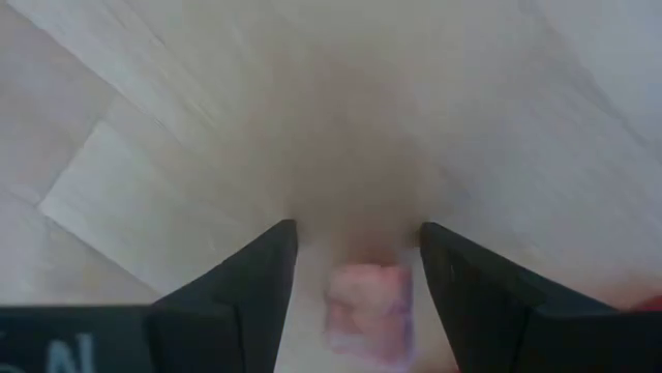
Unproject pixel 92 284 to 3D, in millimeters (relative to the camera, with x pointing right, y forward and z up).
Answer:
(-75, 105, -31)

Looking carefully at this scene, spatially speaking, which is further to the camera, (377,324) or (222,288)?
(377,324)

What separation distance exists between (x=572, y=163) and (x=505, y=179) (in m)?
0.020

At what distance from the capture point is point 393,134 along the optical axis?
0.307 ft

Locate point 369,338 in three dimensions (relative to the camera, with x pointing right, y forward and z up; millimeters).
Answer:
(12, 103, -46)

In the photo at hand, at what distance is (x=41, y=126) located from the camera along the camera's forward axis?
0.092 m

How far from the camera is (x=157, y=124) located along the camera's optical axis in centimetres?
9.3

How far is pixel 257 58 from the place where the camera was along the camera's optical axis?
0.088m

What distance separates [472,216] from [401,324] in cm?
3.9

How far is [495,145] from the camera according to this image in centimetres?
9.5

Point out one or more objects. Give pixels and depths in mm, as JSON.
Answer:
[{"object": "pink berry", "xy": [369, 310], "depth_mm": 102}]

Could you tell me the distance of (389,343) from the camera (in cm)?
10.3

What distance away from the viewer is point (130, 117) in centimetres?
9.2

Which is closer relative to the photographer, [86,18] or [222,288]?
[222,288]

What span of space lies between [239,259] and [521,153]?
3.22 inches

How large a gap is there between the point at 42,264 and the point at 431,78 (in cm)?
12.9

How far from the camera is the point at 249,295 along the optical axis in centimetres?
6.2
